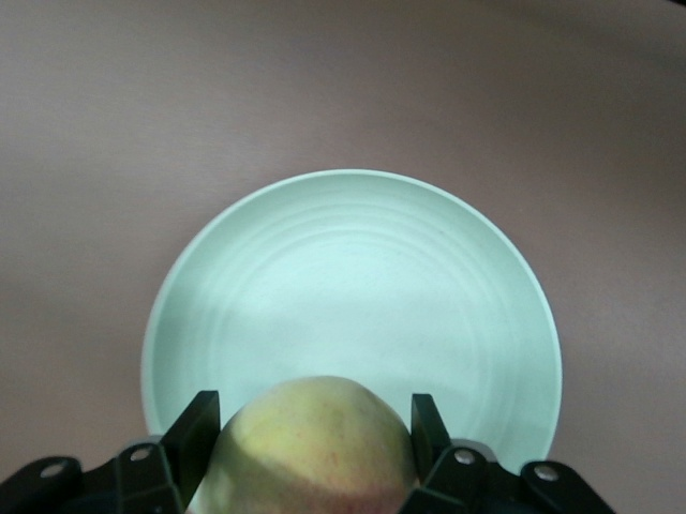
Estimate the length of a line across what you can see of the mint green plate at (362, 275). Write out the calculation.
True size ~ 21.9 cm
Opposite edges: (160, 291), (555, 332)
Size in pixels = sqrt((555 - 160)**2 + (332 - 291)**2) = 397 px
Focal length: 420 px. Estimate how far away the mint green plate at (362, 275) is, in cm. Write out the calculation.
Distance from the camera = focal length * true size / size in pixels = 420 * 21.9 / 397 = 23.2 cm
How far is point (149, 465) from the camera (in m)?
0.107
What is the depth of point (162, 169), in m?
0.256
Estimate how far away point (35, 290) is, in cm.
26.0
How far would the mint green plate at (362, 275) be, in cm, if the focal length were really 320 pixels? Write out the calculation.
Distance from the camera = focal length * true size / size in pixels = 320 * 21.9 / 397 = 17.7 cm
